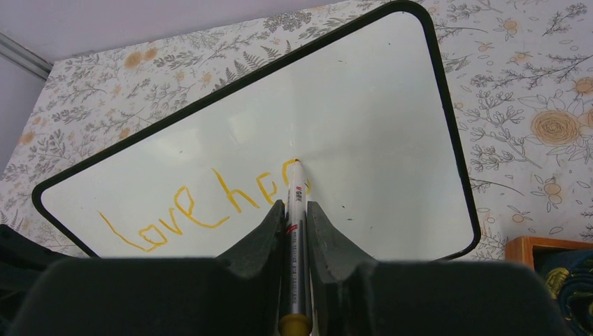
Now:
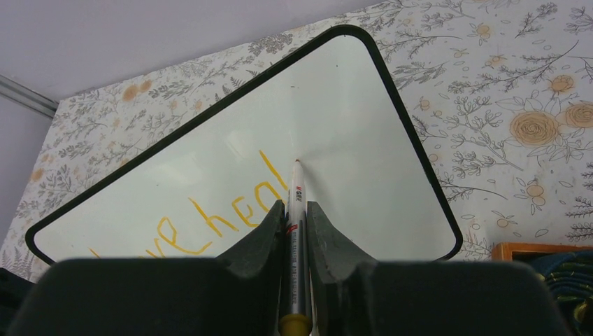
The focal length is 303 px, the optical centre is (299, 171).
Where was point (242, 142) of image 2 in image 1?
[278, 112]
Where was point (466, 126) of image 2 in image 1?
[486, 120]
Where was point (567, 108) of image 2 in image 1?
[590, 110]
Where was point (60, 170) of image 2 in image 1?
[53, 134]
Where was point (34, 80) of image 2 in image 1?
[28, 37]
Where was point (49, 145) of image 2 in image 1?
[41, 108]
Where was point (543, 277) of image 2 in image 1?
[567, 272]
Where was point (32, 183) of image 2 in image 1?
[21, 146]
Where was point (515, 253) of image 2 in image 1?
[535, 247]
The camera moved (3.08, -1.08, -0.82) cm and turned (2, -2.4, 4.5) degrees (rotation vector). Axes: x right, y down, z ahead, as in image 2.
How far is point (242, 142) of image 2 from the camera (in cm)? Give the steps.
Match in image 1: (278, 112)
Lens distortion: small
Corrected for the turn = (278, 112) rotated by (-2, 2.4, -4.5) degrees = (287, 124)
Parallax in x = 287 − 242 = 45 px
Pixels from centre = 287 − 299 = -12 px
Depth = (focal length × move right − pixels from centre × move ahead) / parallax = (303 × 3.08 − (-12) × (-0.82)) / 45 = (933.24 − 9.84) / 45 = 923.4 / 45 = 20.5 cm
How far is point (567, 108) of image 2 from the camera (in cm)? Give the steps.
Match in image 1: (590, 110)
Lens distortion: small
Corrected for the turn = (590, 110) rotated by (-2, 2.4, -4.5) degrees = (607, 95)
Parallax in x = 607 − 567 = 40 px
Pixels from centre = 607 − 299 = 308 px
Depth = (focal length × move right − pixels from centre × move ahead) / parallax = (303 × 3.08 − 308 × (-0.82)) / 40 = (933.24 − (-252.56)) / 40 = 1185.8 / 40 = 29.6 cm
